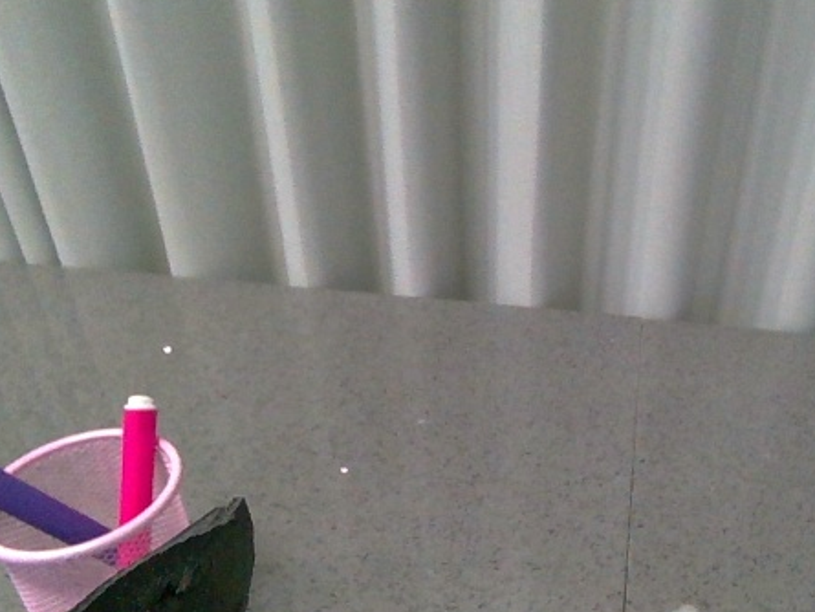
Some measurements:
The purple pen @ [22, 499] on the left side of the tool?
Yes
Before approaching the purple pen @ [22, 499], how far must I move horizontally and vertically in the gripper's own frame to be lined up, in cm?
Left by 20.9 cm and down by 13.1 cm
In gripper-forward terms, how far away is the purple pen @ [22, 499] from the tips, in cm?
~16.6 cm
